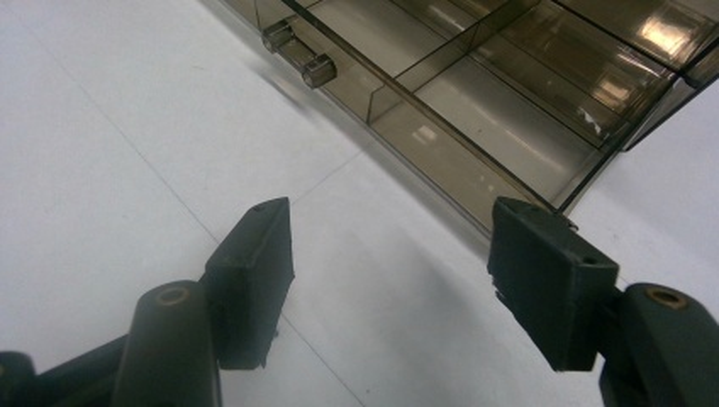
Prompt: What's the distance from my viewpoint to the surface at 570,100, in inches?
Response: 6.6 inches

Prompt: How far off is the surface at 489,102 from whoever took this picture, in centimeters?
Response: 16.3 centimeters

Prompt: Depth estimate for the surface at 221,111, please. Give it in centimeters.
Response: 14.8 centimeters

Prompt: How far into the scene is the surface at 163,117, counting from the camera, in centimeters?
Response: 14.3 centimeters

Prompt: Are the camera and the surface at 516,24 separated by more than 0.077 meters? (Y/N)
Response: Y

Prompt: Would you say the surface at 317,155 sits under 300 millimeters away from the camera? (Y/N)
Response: Y

